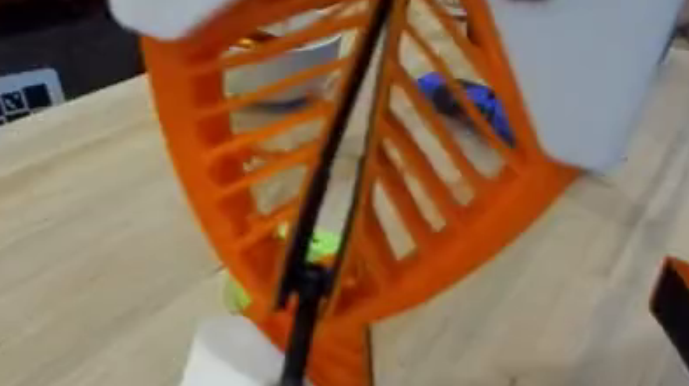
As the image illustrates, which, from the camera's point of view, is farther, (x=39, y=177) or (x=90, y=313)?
(x=39, y=177)

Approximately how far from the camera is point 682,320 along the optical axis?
15.5 centimetres

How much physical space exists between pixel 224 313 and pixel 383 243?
288mm

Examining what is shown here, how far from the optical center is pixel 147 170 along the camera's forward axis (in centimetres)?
56.3

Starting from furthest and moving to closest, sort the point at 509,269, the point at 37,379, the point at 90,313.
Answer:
the point at 509,269 → the point at 90,313 → the point at 37,379

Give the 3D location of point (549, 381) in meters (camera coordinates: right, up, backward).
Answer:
(0.123, -0.113, -0.370)

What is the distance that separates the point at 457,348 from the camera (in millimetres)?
391

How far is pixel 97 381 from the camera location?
0.361 metres

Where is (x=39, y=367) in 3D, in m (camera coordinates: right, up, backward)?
(-0.177, -0.102, -0.369)

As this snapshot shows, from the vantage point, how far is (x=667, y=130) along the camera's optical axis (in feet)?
2.198

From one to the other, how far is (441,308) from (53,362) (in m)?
0.242

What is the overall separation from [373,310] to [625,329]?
328 mm

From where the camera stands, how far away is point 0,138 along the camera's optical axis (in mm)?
605

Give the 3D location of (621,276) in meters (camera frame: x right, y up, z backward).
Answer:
(0.203, -0.061, -0.457)

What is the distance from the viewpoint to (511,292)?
438 mm

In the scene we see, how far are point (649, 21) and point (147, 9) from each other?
95mm

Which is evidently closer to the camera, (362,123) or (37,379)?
(37,379)

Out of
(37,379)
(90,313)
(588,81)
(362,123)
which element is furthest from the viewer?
(362,123)

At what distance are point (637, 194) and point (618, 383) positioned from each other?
0.779ft

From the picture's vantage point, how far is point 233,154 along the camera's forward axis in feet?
0.482

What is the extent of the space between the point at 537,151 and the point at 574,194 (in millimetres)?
457

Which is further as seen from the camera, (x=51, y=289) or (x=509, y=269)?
(x=509, y=269)

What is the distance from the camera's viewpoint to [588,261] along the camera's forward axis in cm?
47.2
